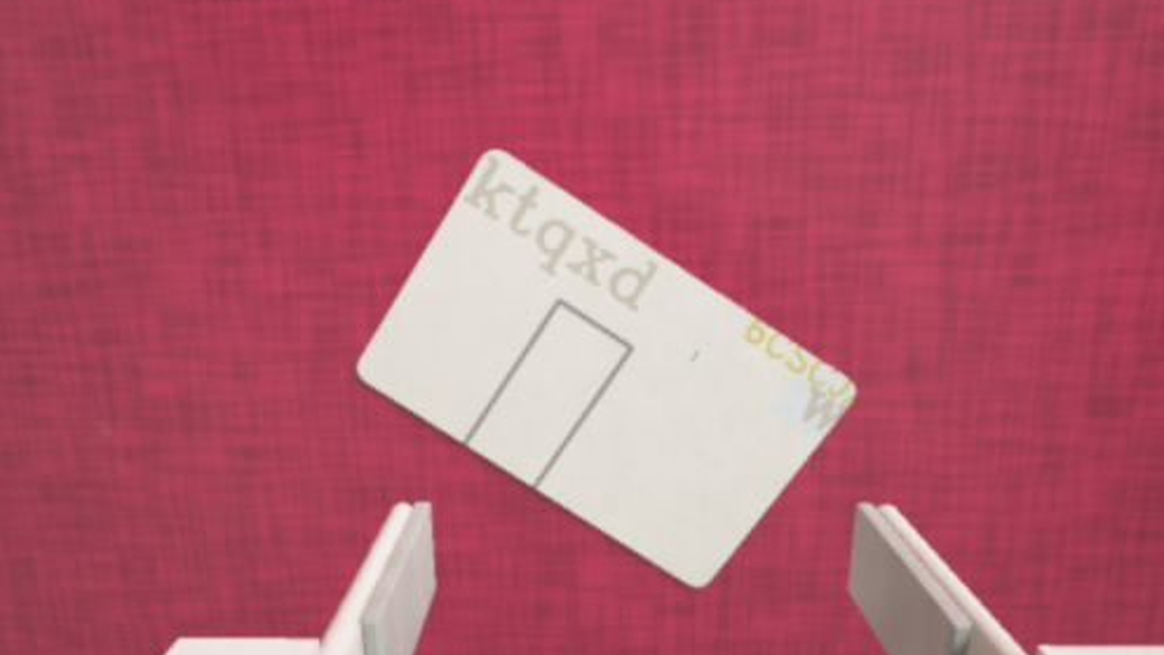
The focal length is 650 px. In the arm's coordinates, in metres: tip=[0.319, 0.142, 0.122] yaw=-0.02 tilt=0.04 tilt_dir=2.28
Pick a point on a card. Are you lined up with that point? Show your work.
Card: at (601, 372)
Spot straight below the gripper: (628, 442)
Gap right in the picture: about -0.005 m
Gap up in the picture: about 0.015 m
Picture right, in the arm's axes = (cos(yaw), sin(yaw)) = (cos(-0.02), sin(-0.02)) = (1.000, -0.020)
Picture up, in the arm's axes = (-sin(yaw), cos(yaw)) = (0.020, 1.000)
Move = gap right * picture right + gap up * picture up = -0.005 * (1.000, -0.020) + 0.015 * (0.020, 1.000) = (-0.005, 0.015) m
New position = tip + move = (0.319, 0.142) + (-0.005, 0.015) = (0.314, 0.157) m
Length of the move = sqrt((-0.005)^2 + 0.015^2) = 0.016 m
Lined up (within 0.02 m)? 0.016 < 0.02, so yes
